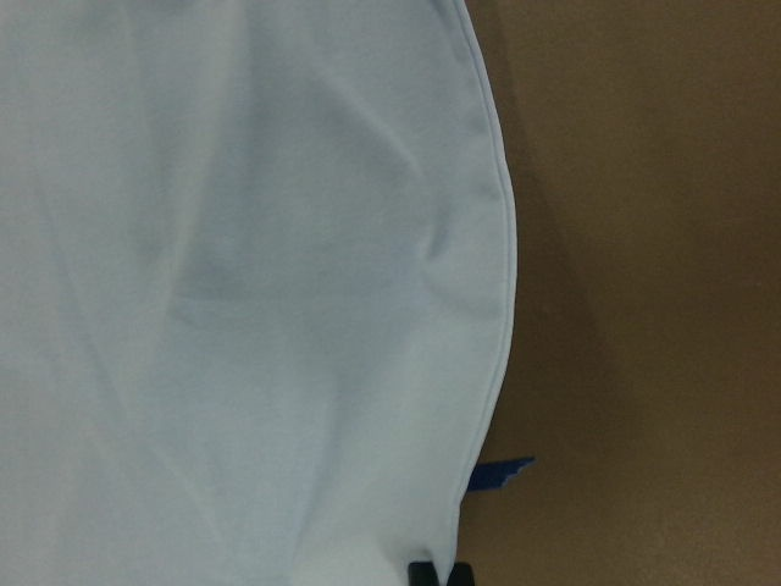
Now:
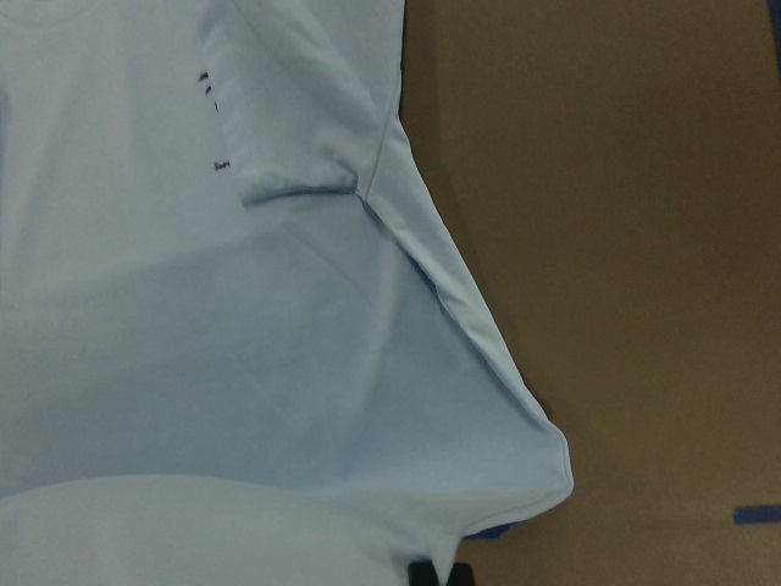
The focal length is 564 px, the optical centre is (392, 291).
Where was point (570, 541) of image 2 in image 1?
[614, 494]
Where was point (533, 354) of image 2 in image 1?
[560, 195]
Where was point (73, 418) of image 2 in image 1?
out of view
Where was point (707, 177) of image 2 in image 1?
out of view
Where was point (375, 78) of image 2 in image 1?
out of view
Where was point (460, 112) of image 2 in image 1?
out of view
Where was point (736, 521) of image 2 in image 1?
out of view
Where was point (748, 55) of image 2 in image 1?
out of view
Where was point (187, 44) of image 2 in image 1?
out of view
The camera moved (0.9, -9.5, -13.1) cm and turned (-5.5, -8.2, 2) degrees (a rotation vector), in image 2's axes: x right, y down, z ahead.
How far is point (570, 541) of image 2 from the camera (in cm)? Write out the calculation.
Same point in image 1: (614, 494)
Lens distortion: small
With the camera's turn undone = (614, 494) rotated by (5.5, 8.2, -2) degrees = (712, 437)
Shift in x = 712 - 570 = 142 px
Pixels from centre = 712 - 392 = 320 px
Depth = (focal length · move right - pixels from centre · move ahead) / shift = (564 · 0.9 - 320 · (-13.1)) / 142 = (507.6 - (-4192)) / 142 = 4699.6 / 142 = 33.1 cm
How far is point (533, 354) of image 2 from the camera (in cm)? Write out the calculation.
Same point in image 1: (560, 195)
Lens distortion: small
With the camera's turn undone = (560, 195) rotated by (5.5, 8.2, -2) degrees = (653, 123)
Shift in y = 123 - 354 = -231 px
Pixels from centre = 123 - 291 = -168 px
Depth = (focal length · move down - pixels from centre · move ahead) / shift = (564 · (-9.5) - (-168) · (-13.1)) / (-231) = (-5358 - 2200.8) / (-231) = -7558.8 / (-231) = 32.7 cm
